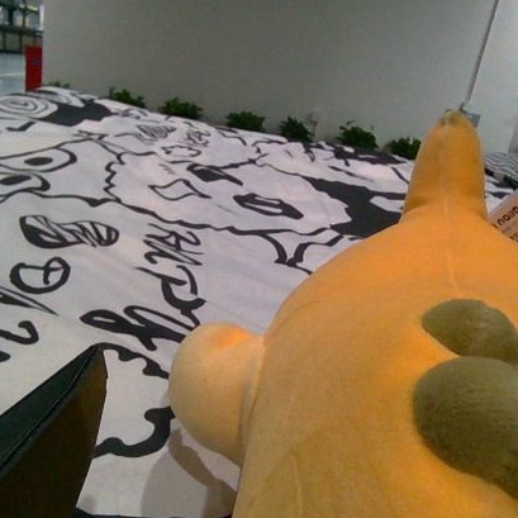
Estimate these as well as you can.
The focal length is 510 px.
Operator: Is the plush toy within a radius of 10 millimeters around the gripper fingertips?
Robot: nope
